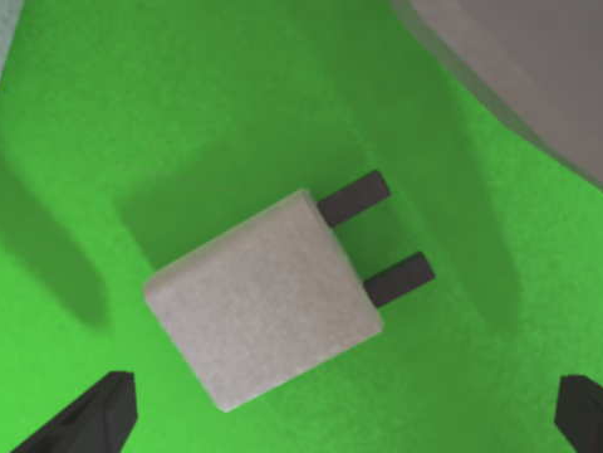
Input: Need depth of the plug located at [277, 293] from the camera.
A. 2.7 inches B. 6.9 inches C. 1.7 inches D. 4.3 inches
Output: D.
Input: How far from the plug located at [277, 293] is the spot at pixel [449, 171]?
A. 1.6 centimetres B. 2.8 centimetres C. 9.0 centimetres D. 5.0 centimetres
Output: D.
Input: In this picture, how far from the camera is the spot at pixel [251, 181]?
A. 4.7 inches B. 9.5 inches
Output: A.
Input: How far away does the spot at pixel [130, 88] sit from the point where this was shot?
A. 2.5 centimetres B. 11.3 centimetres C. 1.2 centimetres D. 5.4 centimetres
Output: B.
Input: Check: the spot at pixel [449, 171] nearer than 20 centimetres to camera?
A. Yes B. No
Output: A.
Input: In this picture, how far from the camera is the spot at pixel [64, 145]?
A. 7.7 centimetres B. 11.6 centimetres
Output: B.
